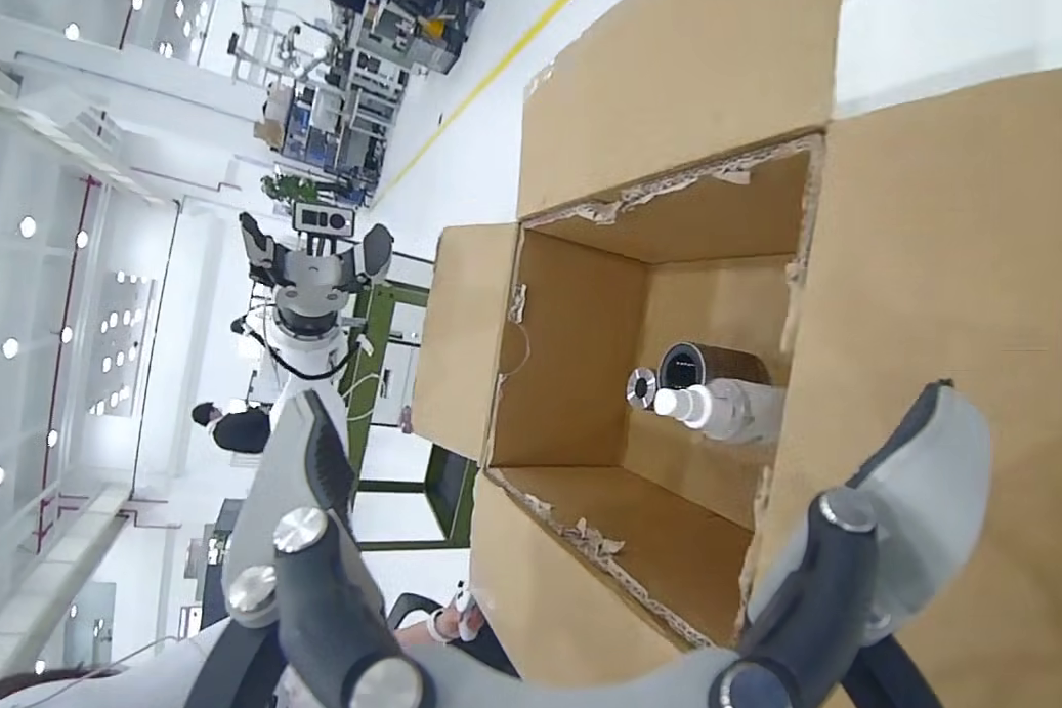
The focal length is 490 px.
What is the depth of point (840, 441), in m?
0.171
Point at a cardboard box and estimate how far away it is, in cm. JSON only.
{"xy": [1051, 241], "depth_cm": 12.5}
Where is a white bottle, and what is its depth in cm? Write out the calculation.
Location: (732, 410)
Opposite edges: (712, 439), (723, 379)
Size in the image = √((723 − 712)² + (439 − 379)²) = 61 px
Actual size ≈ 3.7 cm
Distance = focal length × actual size / size in the image = 490 × 3.7 / 61 = 29.7 cm
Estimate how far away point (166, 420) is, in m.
5.677
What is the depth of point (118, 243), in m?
5.487
